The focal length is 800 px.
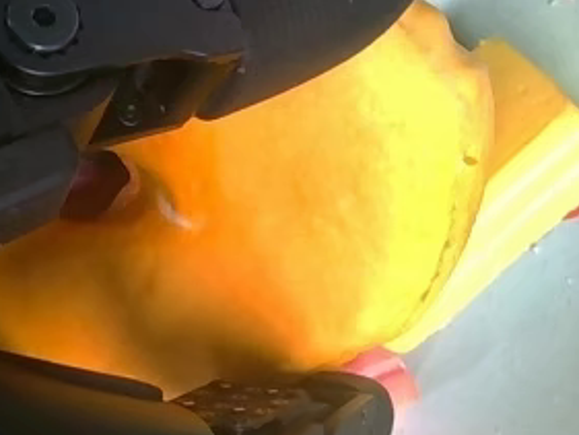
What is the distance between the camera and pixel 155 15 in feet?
0.272

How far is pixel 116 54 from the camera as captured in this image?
8.0 centimetres

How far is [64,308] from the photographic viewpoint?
5.35 inches

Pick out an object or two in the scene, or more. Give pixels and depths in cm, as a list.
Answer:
- glossy orange bread (287, 192): 13.6 cm

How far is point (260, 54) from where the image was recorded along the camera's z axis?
0.093m

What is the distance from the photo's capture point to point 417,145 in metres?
0.130

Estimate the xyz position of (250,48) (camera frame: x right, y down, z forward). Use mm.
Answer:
(-5, -19, 92)

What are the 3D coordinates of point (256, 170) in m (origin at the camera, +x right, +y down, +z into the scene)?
(-0.006, -0.008, 0.134)

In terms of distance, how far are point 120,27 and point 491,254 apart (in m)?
0.125

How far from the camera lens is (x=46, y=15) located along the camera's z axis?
0.076 metres

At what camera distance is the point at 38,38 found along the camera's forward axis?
0.074 meters

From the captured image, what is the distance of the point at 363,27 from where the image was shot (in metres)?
0.103
